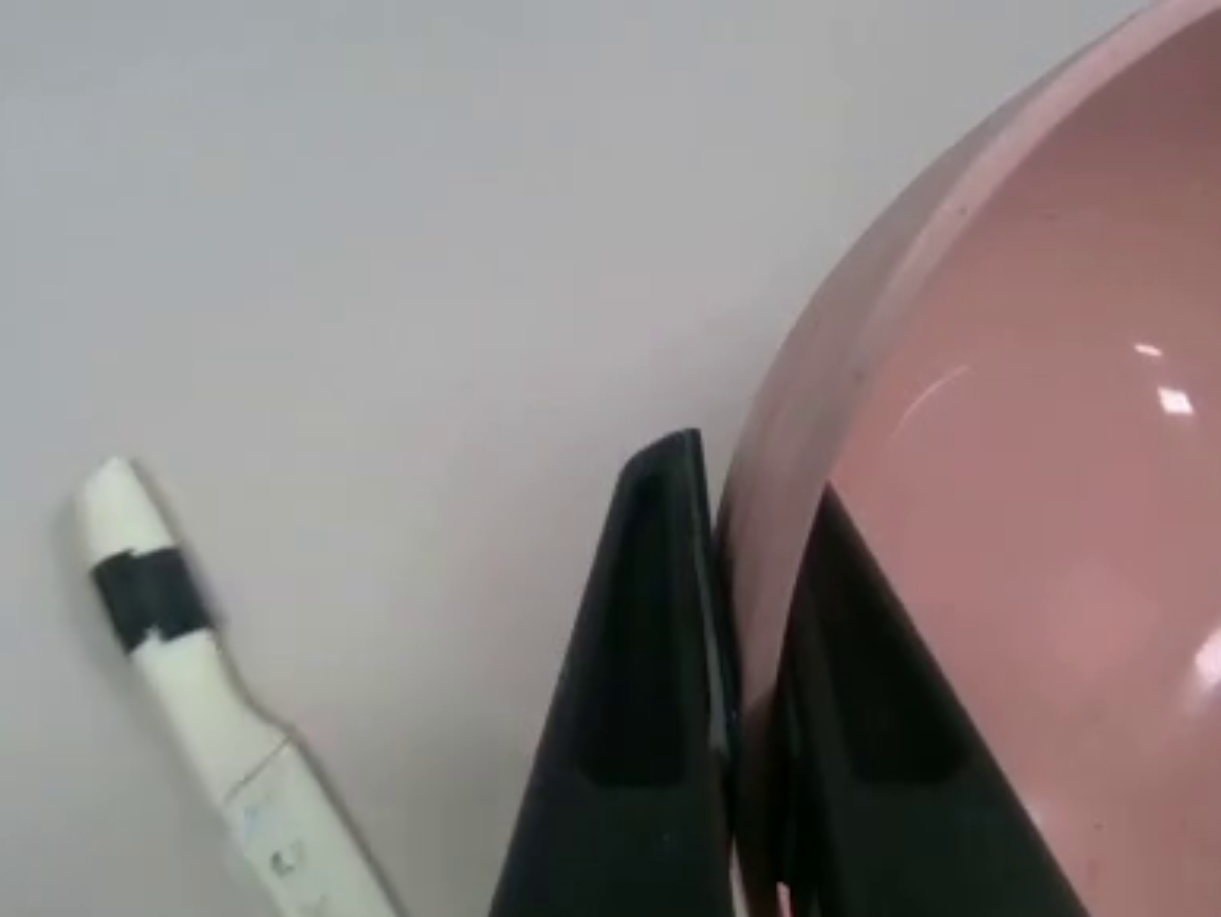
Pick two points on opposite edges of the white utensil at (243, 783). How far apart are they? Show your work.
Physical size ~ 2.5 cm
Edges: (210, 803), (302, 748)
Apparent size = sqrt((302 - 210)**2 + (803 - 748)**2) = 107 px
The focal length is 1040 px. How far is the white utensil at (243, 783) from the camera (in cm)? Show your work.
Depth = focal length * physical size / apparent size = 1040 * 2.5 / 107 = 24.3 cm
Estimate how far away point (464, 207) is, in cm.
38.1
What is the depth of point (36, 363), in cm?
31.8
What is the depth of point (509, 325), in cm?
35.9
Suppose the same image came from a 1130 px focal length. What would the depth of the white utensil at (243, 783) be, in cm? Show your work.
Depth = focal length * physical size / apparent size = 1130 * 2.5 / 107 = 26.4 cm
